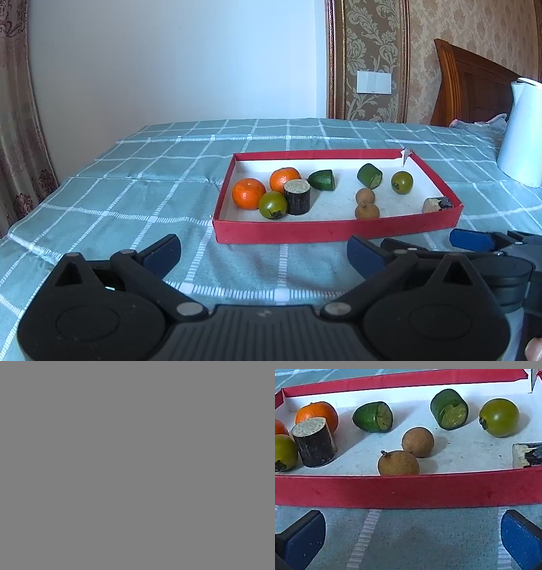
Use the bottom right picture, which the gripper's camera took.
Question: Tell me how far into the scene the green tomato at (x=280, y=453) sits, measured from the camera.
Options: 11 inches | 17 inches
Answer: 11 inches

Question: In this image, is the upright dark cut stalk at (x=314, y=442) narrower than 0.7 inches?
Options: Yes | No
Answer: No

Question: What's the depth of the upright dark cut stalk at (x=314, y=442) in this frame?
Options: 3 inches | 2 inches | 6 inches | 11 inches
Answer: 11 inches

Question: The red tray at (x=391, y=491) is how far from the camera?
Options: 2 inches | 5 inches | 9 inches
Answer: 9 inches

